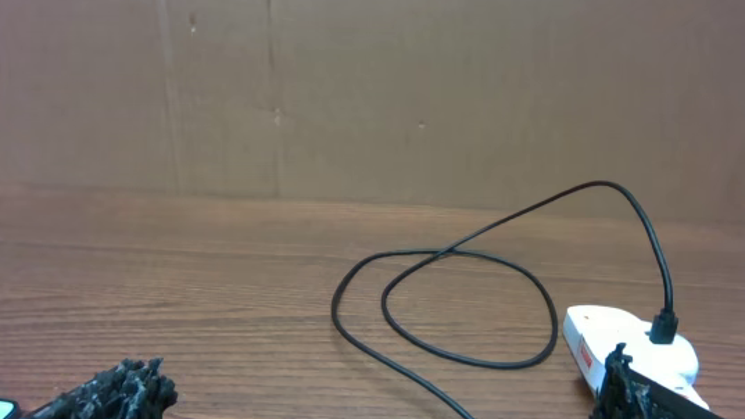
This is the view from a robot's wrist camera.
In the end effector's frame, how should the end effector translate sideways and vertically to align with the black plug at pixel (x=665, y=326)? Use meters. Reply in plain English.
The in-plane displacement from the gripper axis to the black plug at pixel (x=665, y=326) amounts to 0.185 m right and 0.113 m down.
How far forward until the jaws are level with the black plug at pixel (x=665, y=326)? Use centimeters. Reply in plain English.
For the fingertips to be even with the black plug at pixel (x=665, y=326), the arm must advance 16.7 cm.
